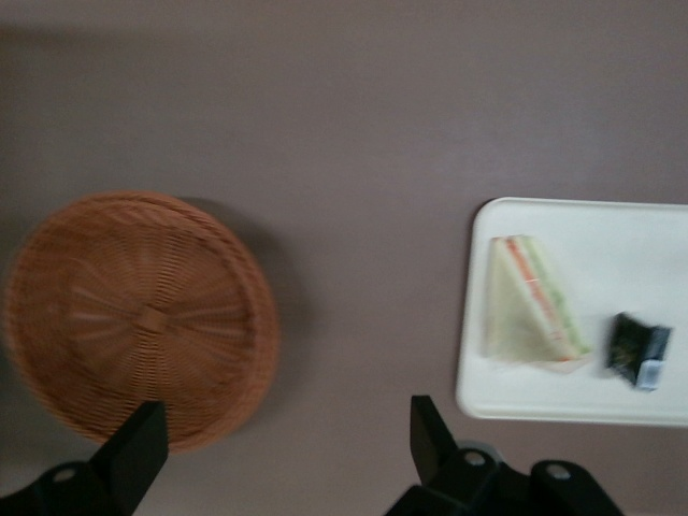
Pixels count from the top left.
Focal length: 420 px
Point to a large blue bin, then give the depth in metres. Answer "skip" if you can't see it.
skip
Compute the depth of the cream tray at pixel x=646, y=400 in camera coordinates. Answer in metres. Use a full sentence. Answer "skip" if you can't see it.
The picture puts the cream tray at pixel x=646, y=400 at a depth of 0.504m.
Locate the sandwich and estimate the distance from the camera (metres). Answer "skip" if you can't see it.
x=532, y=301, 0.484m
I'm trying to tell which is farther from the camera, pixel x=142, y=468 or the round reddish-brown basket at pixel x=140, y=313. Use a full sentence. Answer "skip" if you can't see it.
From the camera's viewpoint, the farther of pixel x=142, y=468 and the round reddish-brown basket at pixel x=140, y=313 is the round reddish-brown basket at pixel x=140, y=313.
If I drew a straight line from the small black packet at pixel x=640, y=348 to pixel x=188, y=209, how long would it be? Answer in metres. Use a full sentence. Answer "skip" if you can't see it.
As the crow flies, the small black packet at pixel x=640, y=348 to pixel x=188, y=209 is 0.500m.
